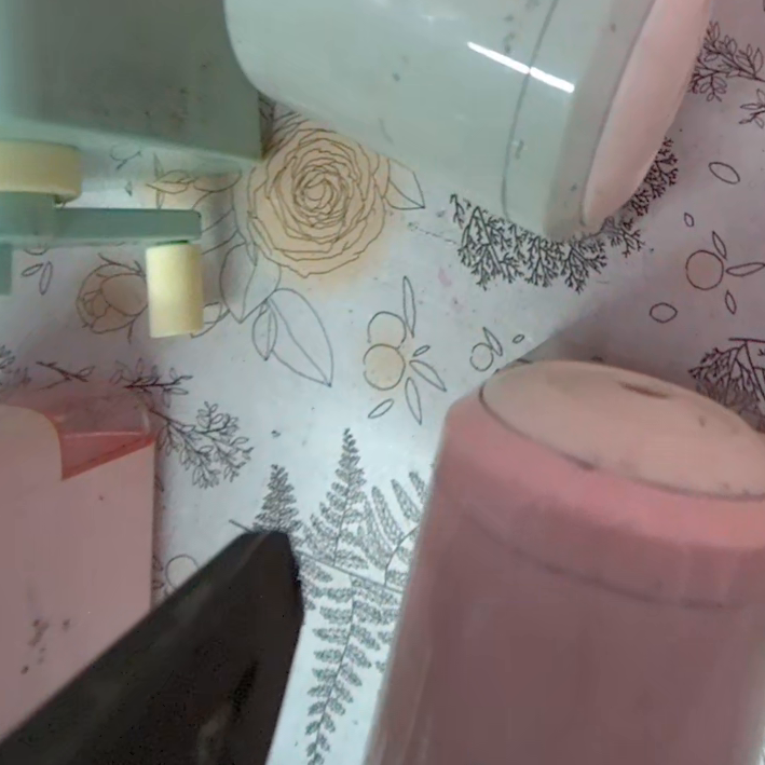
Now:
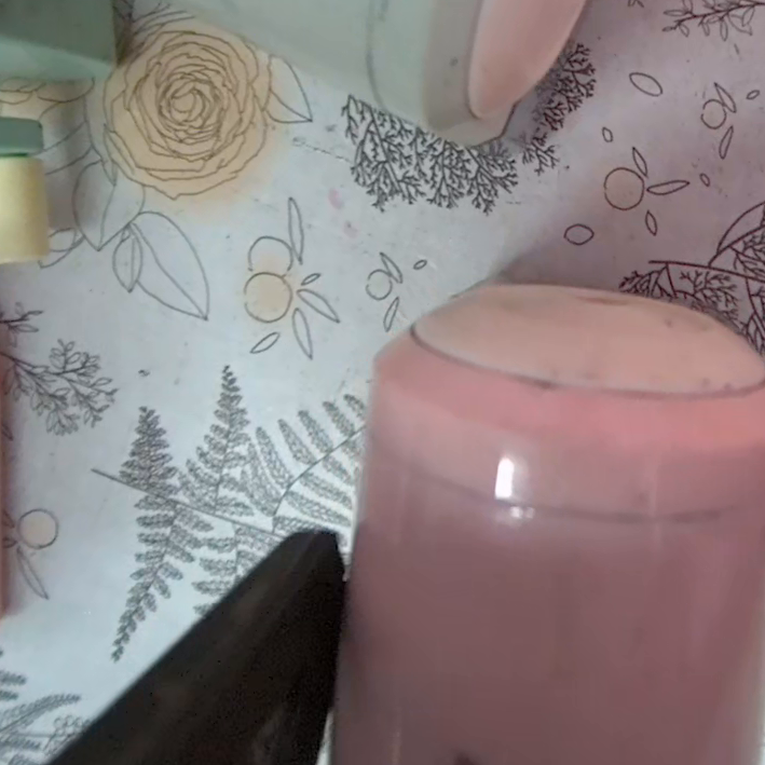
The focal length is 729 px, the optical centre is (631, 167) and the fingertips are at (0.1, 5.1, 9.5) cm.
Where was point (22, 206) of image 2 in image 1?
[184, 287]
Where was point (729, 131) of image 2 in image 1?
out of view
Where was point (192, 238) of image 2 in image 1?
[320, 312]
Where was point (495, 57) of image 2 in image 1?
[606, 181]
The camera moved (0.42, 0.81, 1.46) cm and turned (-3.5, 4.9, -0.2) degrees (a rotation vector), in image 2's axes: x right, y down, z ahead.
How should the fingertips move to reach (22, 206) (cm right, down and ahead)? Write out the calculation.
Match in image 1: (184, 287)
Lens distortion: small
With the camera's turn undone = (184, 287) rotated by (3.5, -4.9, 0.2) degrees = (97, 246)
Disparity in x = 97 - 22 = 75 px
Pixels from centre = 97 - 631 = -534 px
Depth = (focal length × move right - pixels from centre × move ahead) / disparity = (729 × 0.42 - (-534) × 1.46) / 75 = (306.18 - (-779.64)) / 75 = 1085.82 / 75 = 14.5 cm
Right of the camera = (x - centre x) × depth / focal length = (22 - 631) × 14.5 / 729 = -12.1 cm
Down from the camera = (y - centre y) × depth / focal length = (206 - 167) × 14.5 / 729 = 0.8 cm
From the fingertips = (right, down, depth) - fingertips = (-12.1, 0.8, 14.5) - (0.1, 5.1, 9.5) = (-12.2, -4.3, 5.0) cm
Between the fingers? no
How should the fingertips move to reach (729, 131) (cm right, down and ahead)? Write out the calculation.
Match in image 1: out of view, so can't triangulate
Estimated depth ≈ 16.5 cm
Right of the camera = (x - centre x) × depth / focal length = (729 - 631) × 16.5 / 729 = 2.2 cm
Down from the camera = (y - centre y) × depth / focal length = (131 - 167) × 16.5 / 729 = -0.8 cm
From the fingertips = (right, down, depth) - fingertips = (2.2, -0.8, 16.5) - (0.1, 5.1, 9.5) = (2.1, -5.9, 7.0) cm
Between the fingers? no
